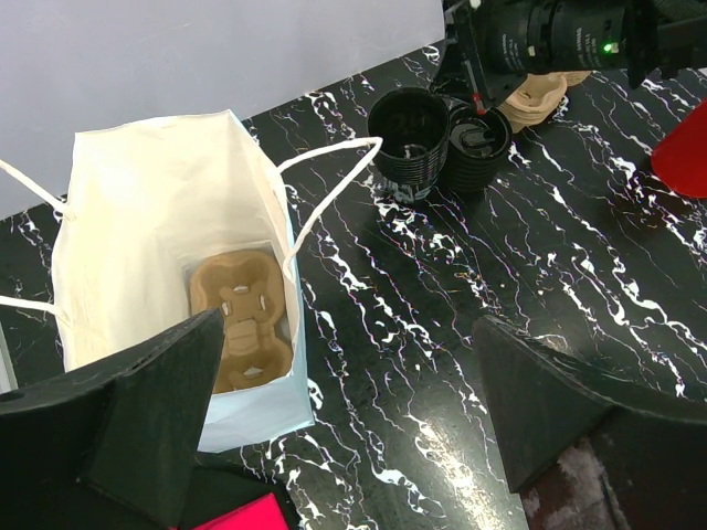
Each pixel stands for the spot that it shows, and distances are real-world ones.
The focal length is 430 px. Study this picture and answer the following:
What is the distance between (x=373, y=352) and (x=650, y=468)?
45.7 cm

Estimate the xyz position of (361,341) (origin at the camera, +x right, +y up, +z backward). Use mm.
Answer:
(8, -88, -519)

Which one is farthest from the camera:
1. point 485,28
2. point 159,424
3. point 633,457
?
point 485,28

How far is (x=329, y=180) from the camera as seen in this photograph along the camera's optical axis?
0.614m

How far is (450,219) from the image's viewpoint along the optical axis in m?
0.592

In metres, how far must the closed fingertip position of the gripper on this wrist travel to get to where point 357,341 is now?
0.376

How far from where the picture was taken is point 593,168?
63.4 cm

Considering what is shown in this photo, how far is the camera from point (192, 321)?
0.128 meters

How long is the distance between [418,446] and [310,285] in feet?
0.748

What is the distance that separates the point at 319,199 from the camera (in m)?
0.601

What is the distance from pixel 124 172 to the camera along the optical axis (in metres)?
0.333

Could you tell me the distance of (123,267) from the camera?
34.5 centimetres

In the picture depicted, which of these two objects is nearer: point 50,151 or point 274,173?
point 274,173

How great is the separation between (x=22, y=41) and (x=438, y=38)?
1.938 ft

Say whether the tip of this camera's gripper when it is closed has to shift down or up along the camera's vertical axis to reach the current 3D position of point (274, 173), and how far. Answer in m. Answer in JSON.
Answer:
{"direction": "up", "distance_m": 0.084}

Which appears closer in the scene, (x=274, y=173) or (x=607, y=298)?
(x=274, y=173)

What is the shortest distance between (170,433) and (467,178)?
530 millimetres

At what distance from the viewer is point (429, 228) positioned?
0.585 m

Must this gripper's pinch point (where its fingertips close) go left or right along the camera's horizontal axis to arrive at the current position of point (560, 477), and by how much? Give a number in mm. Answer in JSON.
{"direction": "right", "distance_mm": 45}

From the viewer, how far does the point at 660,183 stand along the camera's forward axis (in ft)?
2.051

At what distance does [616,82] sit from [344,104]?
0.457 m

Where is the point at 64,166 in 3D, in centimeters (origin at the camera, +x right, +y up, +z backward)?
(-37.9, 13.4, -55.6)

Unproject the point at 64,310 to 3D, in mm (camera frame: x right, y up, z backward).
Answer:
(-172, -25, -253)

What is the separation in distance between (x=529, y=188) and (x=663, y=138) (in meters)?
0.247

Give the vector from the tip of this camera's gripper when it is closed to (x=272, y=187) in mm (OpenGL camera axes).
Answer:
(-55, 75, -145)

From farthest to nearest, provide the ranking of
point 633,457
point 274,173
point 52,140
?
point 52,140 → point 274,173 → point 633,457

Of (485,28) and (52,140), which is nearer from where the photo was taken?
(485,28)
